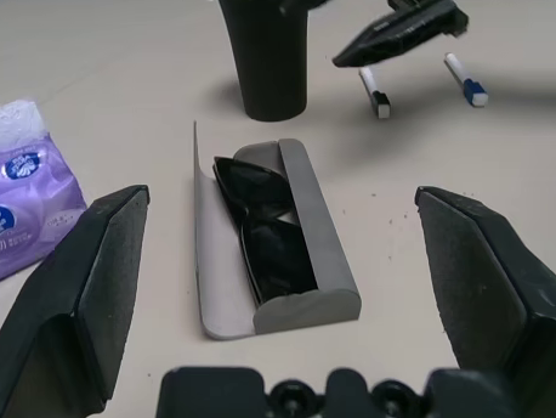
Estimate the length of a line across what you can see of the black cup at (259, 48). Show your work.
Real size: about 6.2 cm
Edge pixels: (233, 54), (306, 38)
Size in pixels = sqrt((306 - 233)^2 + (54 - 38)^2) = 75 px
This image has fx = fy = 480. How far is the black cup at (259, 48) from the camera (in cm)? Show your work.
Distance from the camera = focal length * real size / size in pixels = 480 * 6.2 / 75 = 39.7 cm
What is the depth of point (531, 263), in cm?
8.4
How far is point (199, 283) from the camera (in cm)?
27.6
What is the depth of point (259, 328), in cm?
24.8
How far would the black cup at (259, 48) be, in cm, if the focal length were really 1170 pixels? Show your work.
Distance from the camera = focal length * real size / size in pixels = 1170 * 6.2 / 75 = 96.7 cm
